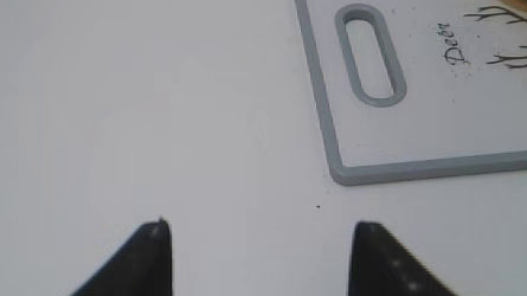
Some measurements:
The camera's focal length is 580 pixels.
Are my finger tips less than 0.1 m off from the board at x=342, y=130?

No

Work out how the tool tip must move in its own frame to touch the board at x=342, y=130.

Right: 0.062 m, then down: 0.083 m, then forward: 0.279 m

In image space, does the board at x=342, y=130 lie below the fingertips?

No

